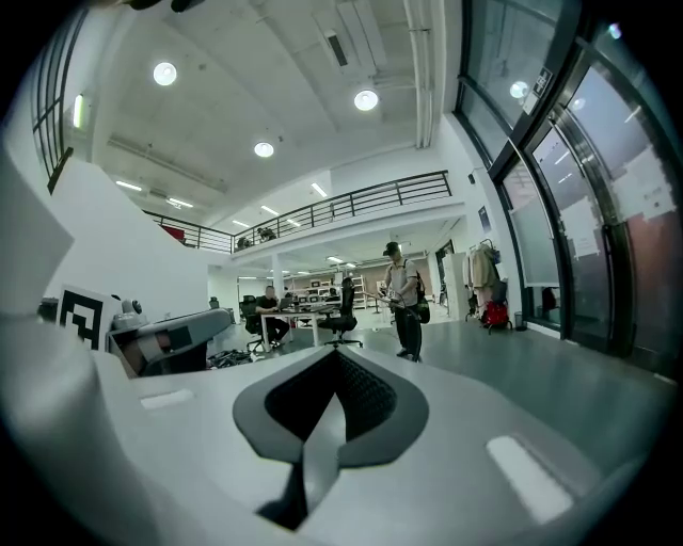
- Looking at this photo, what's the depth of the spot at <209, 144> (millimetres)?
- 3394 mm.
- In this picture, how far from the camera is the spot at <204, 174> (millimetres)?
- 4445 mm.
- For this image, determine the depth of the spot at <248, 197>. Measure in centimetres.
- 559.8 cm.
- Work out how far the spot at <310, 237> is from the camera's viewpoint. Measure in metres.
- 4.288 m.
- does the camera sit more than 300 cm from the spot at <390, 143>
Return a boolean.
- True
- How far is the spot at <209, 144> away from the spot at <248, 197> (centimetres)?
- 246.4 cm.
